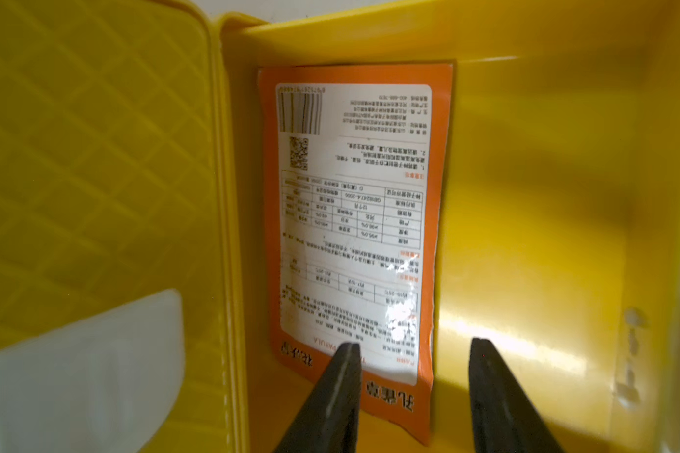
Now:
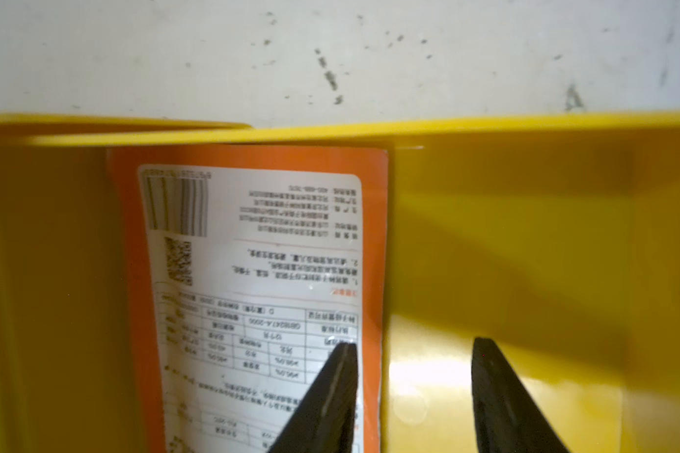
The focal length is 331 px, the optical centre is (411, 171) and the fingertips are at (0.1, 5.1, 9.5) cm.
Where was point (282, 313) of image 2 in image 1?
[369, 190]
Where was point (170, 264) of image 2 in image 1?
[292, 157]
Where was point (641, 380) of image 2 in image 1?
[639, 236]
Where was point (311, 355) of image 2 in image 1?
[386, 221]
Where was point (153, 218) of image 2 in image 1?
[283, 123]
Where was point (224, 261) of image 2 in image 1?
[330, 152]
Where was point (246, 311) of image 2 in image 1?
[343, 188]
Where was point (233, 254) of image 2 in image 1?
[337, 147]
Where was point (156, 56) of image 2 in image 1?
[285, 13]
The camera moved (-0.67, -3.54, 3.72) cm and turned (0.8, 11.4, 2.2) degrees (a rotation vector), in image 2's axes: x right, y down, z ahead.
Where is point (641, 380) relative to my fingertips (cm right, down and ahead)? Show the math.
In image 1: (639, 236)
Lens distortion: small
Corrected for the turn = (639, 236) rotated by (-0.8, -11.4, -2.2) degrees = (555, 227)
Shift in y = 227 − 380 = -153 px
Pixels from centre = 227 − 171 = 56 px
Depth = (focal length × move down − pixels from centre × move ahead) ÷ shift = (331 × (-3.54) − 56 × 3.72) ÷ (-153) = (-1171.74 − 208.32) ÷ (-153) = -1380.06 ÷ (-153) = 9.0 cm
Right of the camera ≈ 6.3 cm
Down from the camera ≈ 5.3 cm
Offset = (right, down, depth) − fingertips = (6.3, 5.3, 9.0) − (0.1, 5.1, 9.5) = (6.2, 0.2, -0.5) cm
Between the fingers? no
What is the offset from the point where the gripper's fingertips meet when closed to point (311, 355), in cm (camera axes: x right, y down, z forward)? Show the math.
In image 1: (386, 221)
Lens distortion: small
Corrected for the turn = (386, 221) rotated by (-0.8, -11.4, -2.2) degrees = (320, 230)
Shift in y = 230 − 355 = -125 px
Pixels from centre = 230 − 171 = 59 px
Depth = (focal length × move down − pixels from centre × move ahead) ÷ shift = (331 × (-3.54) − 59 × 3.72) ÷ (-125) = (-1171.74 − 219.48) ÷ (-125) = -1391.22 ÷ (-125) = 11.1 cm
Right of the camera ≈ -3.4 cm
Down from the camera ≈ 5.8 cm
Offset = (right, down, depth) − fingertips = (-3.4, 5.8, 11.1) − (0.1, 5.1, 9.5) = (-3.5, 0.7, 1.6) cm
Between the fingers? maybe
